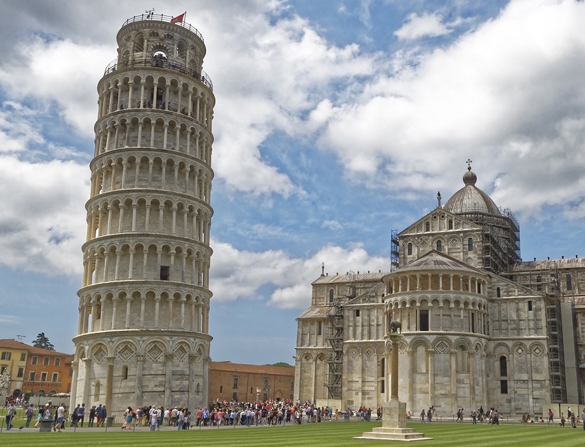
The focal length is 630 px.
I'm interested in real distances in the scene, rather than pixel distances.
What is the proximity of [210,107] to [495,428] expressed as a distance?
36163 mm

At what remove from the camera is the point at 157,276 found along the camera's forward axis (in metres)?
49.5

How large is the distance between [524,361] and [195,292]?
3492cm

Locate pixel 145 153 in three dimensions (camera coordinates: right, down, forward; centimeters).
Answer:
(-1210, -579, 5169)

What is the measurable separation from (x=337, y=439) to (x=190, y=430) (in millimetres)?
11528

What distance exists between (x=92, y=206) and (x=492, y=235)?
147 ft

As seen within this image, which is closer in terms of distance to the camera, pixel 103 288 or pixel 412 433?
pixel 412 433

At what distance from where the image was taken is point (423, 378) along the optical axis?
192 feet

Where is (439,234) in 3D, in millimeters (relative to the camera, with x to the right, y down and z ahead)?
(16970, 1300, 72500)

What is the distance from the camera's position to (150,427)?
3922cm

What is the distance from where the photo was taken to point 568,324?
69562mm

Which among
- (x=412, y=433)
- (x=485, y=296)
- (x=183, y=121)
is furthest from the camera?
(x=485, y=296)

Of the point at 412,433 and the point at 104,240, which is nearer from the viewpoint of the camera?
the point at 412,433

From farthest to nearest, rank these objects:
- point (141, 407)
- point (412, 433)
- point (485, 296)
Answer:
point (485, 296), point (141, 407), point (412, 433)

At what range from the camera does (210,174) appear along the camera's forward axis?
56.3m

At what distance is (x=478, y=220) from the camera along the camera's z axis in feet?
256

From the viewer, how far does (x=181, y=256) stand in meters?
50.9

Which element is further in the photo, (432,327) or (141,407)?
(432,327)

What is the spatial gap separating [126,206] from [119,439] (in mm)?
26454

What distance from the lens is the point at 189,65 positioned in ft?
188

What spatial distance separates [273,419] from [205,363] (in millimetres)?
7992

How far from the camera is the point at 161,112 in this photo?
173 ft

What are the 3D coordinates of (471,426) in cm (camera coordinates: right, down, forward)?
(1219, 1385, 4284)
